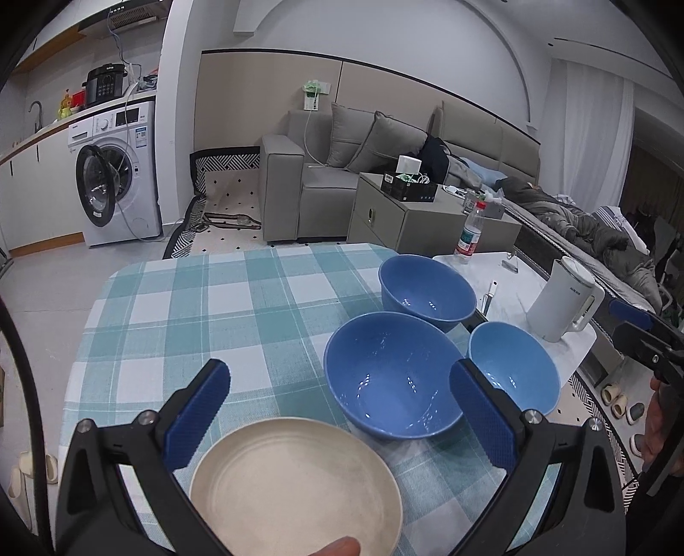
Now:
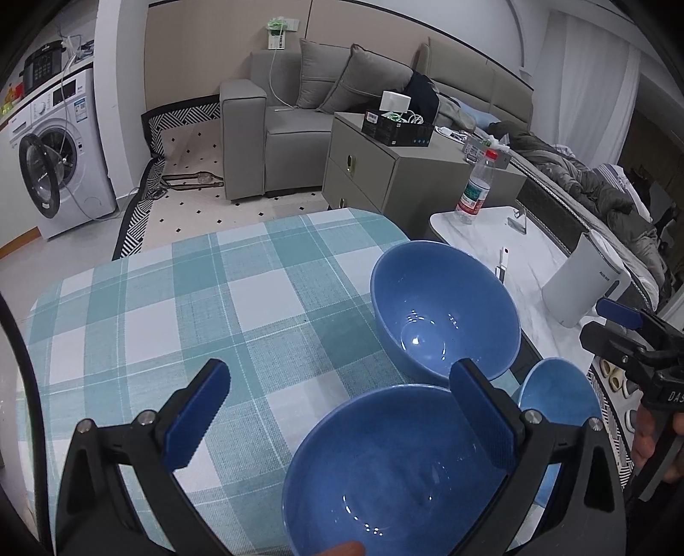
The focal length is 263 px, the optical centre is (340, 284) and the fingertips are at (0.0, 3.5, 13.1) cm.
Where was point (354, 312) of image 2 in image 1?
[369, 301]
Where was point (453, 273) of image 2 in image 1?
[440, 282]
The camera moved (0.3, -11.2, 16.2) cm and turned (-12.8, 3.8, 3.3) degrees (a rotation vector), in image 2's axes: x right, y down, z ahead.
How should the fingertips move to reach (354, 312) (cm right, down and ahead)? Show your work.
Same point in image 1: (369, 301)
Lens distortion: small
With the camera's turn undone = (369, 301) rotated by (12.8, -3.8, -3.3) degrees = (351, 241)
Shift in y = 241 - 312 = -71 px
Pixels from centre = 241 - 284 = -43 px
Depth = (focal length * move down - pixels from centre * move ahead) / shift = (263 * (-11.2) - (-43) * 16.2) / (-71) = (-2945.6 - (-696.6)) / (-71) = -2249 / (-71) = 31.7 cm
Right of the camera = (x - centre x) * depth / focal length = (354 - 340) * 31.7 / 263 = 1.7 cm
Down from the camera = (y - centre y) * depth / focal length = (312 - 284) * 31.7 / 263 = 3.4 cm
Offset = (right, down, depth) - fingertips = (1.7, 3.4, 31.7) - (0.0, 3.5, 13.1) = (1.7, -0.1, 18.6) cm
Between the fingers? no
